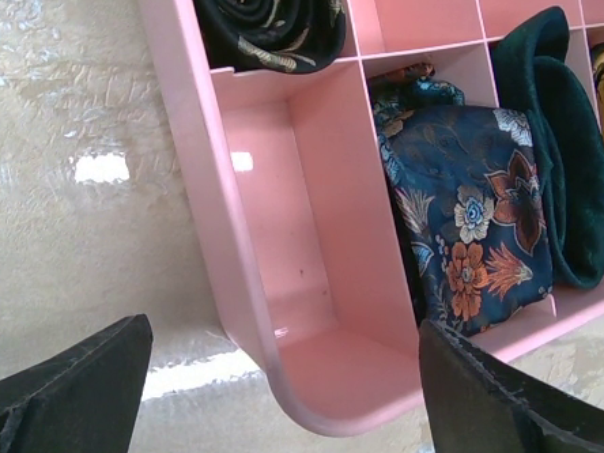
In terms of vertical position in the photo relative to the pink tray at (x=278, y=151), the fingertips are further down.
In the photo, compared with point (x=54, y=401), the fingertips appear higher.
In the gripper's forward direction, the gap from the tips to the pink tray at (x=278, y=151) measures 11.0 centimeters.
